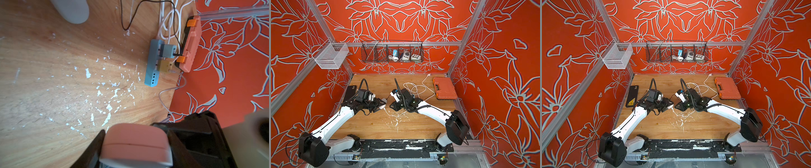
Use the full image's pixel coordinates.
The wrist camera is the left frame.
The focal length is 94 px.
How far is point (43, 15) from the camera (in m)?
0.13
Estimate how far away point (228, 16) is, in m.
0.60
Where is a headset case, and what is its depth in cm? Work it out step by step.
Location: (135, 143)
Endpoints: (102, 145), (169, 145)
Size in the image = 169 - 102 = 67 px
Actual size ≈ 5.1 cm
Depth = focal length × actual size / size in the image = 94 × 5.1 / 67 = 7.2 cm
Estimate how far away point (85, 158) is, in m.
0.06
